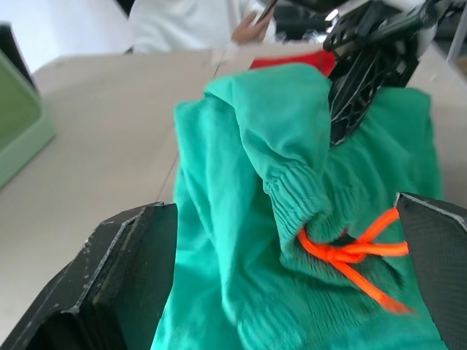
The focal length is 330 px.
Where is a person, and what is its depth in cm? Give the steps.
Position in the image: (204, 22)
Edge pixels: (131, 25), (275, 25)
Apparent size = 275 - 131 = 144 px
Physical size ≈ 40.2 cm
Depth = focal length * physical size / apparent size = 330 * 40.2 / 144 = 92.1 cm
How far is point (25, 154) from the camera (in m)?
0.404
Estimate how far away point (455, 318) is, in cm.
7.1
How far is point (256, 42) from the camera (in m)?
0.932
